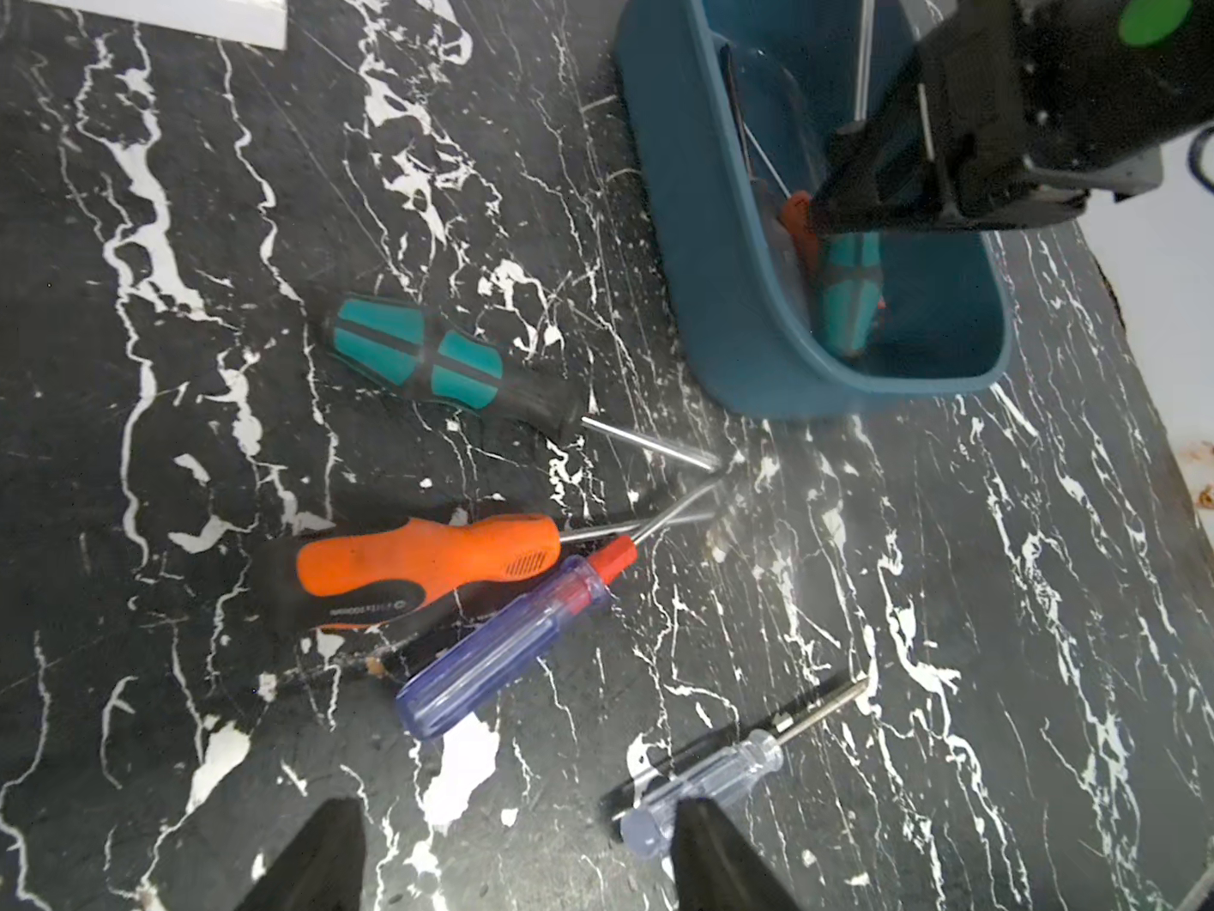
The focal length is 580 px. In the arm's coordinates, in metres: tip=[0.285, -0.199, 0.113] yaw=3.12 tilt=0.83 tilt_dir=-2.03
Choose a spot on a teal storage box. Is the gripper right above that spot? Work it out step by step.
Teal storage box: at (939, 345)
Spot straight below the gripper: (389, 754)
Gap right in the image ≈ 0.266 m
Gap up in the image ≈ 0.176 m
Image right, in the arm's axes = (cos(yaw), sin(yaw)) = (cos(3.12), sin(3.12)) = (-1.000, 0.022)
Image up, in the arm's axes = (-sin(yaw), cos(yaw)) = (-0.022, -1.000)
Move = gap right × image right + gap up × image up = 0.266 × (-1.000, 0.022) + 0.176 × (-0.022, -1.000) = (-0.270, -0.170) m
New position = tip + move = (0.285, -0.199) + (-0.270, -0.170) = (0.015, -0.369) m
Length of the move = √((-0.270)² + (-0.170)²) = 0.319 m
Lined up (within 0.02 m)? 0.319 ≥ 0.02, so no
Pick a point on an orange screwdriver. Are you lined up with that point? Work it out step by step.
Orange screwdriver: at (344, 581)
Spot straight below the gripper: (389, 754)
Gap right in the image ≈ -0.022 m
Gap up in the image ≈ 0.047 m
Image right, in the arm's axes = (cos(yaw), sin(yaw)) = (cos(3.12), sin(3.12)) = (-1.000, 0.022)
Image up, in the arm's axes = (-sin(yaw), cos(yaw)) = (-0.022, -1.000)
Move = gap right × image right + gap up × image up = -0.022 × (-1.000, 0.022) + 0.047 × (-0.022, -1.000) = (0.021, -0.047) m
New position = tip + move = (0.285, -0.199) + (0.021, -0.047) = (0.306, -0.246) m
Length of the move = √(0.021² + (-0.047)²) = 0.051 m
Lined up (within 0.02 m)? 0.051 ≥ 0.02, so no
